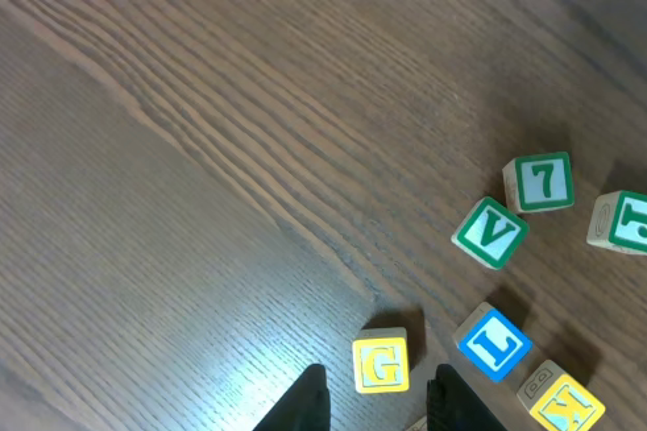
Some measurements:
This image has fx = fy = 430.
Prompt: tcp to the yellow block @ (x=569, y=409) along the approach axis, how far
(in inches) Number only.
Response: 3.8

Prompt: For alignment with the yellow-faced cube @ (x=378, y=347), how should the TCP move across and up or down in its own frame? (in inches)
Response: 0.1 to the right / 3.5 down

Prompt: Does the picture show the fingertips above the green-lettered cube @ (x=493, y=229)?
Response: No

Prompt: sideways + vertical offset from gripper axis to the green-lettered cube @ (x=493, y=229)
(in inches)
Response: 2.6 to the right / 1.1 down

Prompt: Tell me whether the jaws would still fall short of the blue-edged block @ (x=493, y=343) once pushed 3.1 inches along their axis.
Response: Yes

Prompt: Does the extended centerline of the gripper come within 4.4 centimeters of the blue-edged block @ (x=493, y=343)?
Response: No

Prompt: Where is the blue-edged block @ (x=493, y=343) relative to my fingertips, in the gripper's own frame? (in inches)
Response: 2.6 to the right / 3.3 down / 4.5 forward

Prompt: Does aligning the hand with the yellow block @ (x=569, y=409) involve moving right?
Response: Yes

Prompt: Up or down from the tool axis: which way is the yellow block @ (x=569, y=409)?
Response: down

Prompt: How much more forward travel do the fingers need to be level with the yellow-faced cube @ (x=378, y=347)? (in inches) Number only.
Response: 4.6

